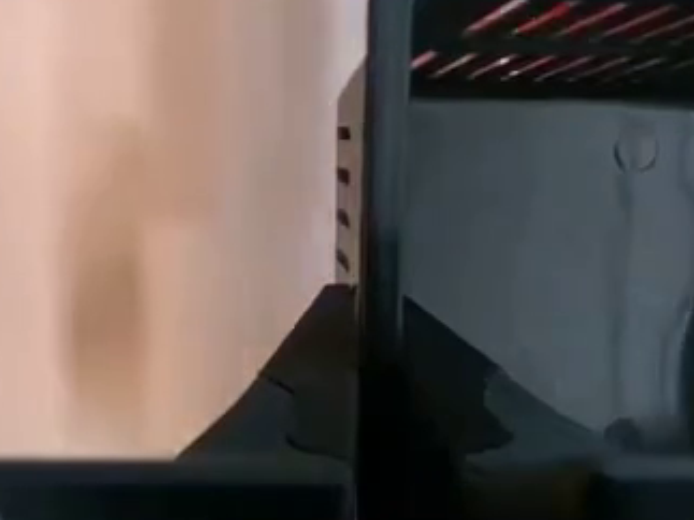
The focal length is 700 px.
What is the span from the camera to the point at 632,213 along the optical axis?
0.18 meters

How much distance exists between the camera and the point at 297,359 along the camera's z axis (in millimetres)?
83

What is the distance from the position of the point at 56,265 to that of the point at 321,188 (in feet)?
0.62

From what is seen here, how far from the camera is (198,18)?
35.9 cm

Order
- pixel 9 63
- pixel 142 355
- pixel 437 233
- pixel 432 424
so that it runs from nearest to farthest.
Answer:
pixel 432 424, pixel 437 233, pixel 9 63, pixel 142 355

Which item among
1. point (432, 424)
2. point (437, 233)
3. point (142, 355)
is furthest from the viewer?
point (142, 355)

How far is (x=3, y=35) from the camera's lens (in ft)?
0.91

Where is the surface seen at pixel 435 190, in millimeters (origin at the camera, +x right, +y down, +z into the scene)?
(20, -16, 161)

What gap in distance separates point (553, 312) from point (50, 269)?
9.10 inches

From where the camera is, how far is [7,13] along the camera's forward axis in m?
0.28

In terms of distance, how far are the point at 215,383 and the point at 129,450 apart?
6.2cm

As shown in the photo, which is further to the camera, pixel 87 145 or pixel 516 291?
pixel 87 145

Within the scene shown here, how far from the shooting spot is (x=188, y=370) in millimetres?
381

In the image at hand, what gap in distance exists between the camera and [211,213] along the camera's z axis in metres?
0.38

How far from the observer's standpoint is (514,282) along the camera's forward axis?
16.8cm

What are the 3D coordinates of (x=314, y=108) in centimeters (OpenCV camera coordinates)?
(-2.1, -9.7, 44.0)

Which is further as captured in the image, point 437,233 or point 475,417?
point 437,233

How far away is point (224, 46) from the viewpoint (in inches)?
14.77

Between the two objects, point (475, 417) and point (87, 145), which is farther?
point (87, 145)

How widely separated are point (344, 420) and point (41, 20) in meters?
0.29

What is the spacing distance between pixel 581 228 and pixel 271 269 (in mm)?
271

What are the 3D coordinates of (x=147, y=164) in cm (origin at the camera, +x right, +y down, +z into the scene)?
(-10.2, -4.9, 34.5)

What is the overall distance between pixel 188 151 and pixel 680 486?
13.79 inches
